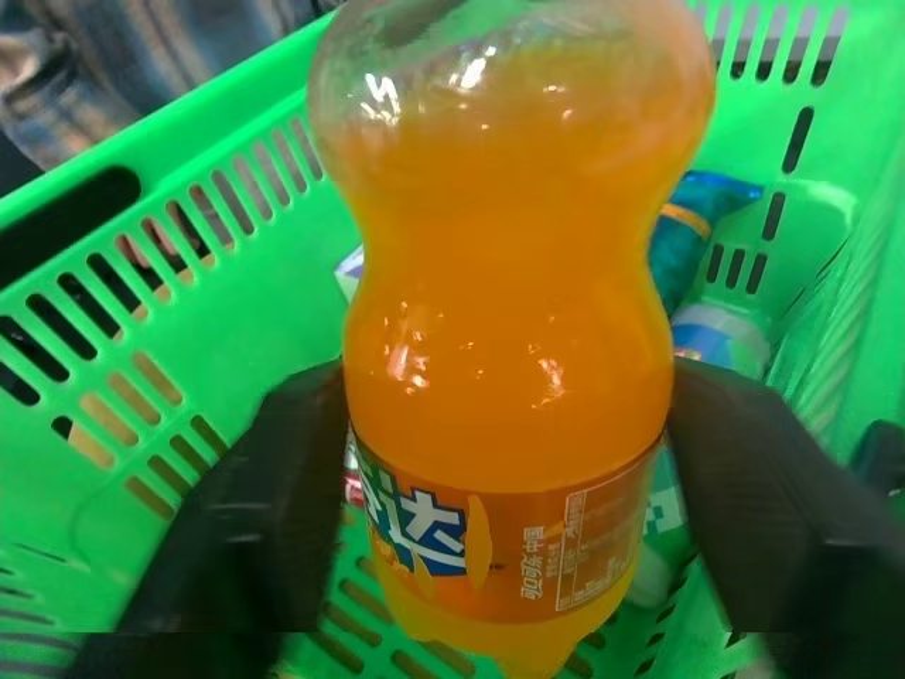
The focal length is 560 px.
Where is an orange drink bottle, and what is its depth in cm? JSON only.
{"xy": [509, 354], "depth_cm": 7.8}
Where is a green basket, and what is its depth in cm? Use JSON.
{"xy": [170, 354], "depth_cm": 25.1}
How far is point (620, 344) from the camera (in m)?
0.081
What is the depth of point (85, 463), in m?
0.233
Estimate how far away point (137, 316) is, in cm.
23.6
